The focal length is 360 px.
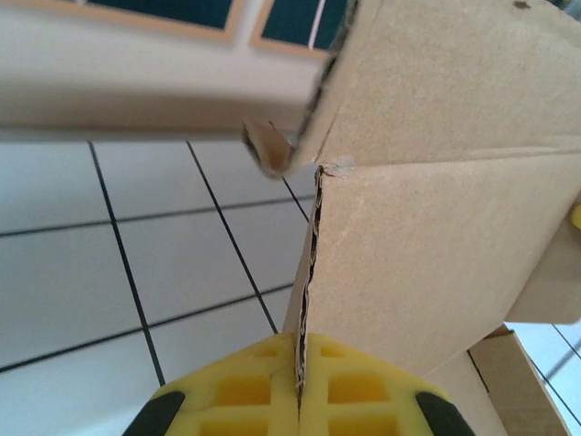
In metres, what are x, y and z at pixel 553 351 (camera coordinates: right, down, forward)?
(0.337, 0.171, 0.460)

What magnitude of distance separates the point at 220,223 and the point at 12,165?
7.14 inches

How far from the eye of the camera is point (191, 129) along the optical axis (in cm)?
43.6

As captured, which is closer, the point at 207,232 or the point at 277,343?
the point at 277,343

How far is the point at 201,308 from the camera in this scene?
29.7 cm

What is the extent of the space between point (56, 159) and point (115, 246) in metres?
0.105

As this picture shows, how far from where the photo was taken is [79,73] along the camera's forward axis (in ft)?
1.101

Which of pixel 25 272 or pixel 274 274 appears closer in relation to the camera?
pixel 25 272

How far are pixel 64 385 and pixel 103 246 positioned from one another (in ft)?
0.351

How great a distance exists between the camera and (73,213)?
0.300 meters

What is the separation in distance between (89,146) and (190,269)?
0.161 meters

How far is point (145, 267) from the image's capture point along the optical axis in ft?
0.979

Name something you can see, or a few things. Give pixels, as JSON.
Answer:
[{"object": "box", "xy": [438, 228]}]

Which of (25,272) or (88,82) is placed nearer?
(25,272)

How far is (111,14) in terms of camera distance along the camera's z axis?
311 mm

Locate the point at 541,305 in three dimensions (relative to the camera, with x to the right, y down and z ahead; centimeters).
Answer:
(20.1, 7.0, 28.8)

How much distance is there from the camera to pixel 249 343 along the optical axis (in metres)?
0.296

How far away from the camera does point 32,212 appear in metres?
0.286
